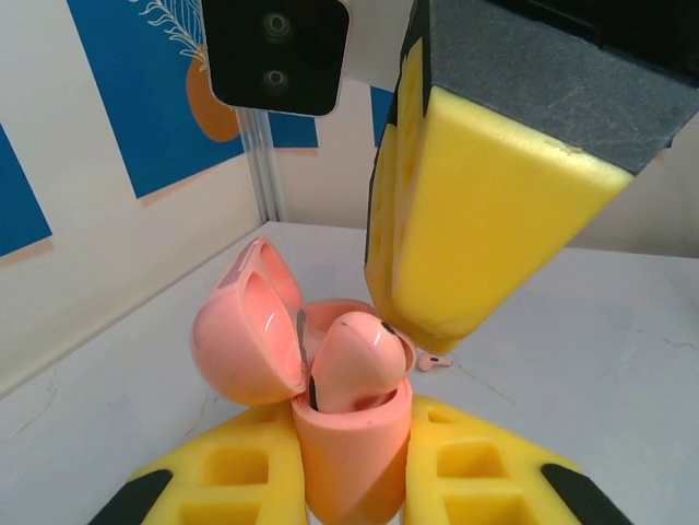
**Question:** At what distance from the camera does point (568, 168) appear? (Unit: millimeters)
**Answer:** 63 mm.

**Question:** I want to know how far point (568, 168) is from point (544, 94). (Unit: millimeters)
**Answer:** 16 mm.

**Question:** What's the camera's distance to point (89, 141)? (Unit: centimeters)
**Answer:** 53.9 cm.

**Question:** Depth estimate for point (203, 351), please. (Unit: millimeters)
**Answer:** 65 mm.

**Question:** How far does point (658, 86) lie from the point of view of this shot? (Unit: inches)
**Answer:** 3.1 in.

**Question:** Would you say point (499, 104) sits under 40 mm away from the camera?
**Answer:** No.

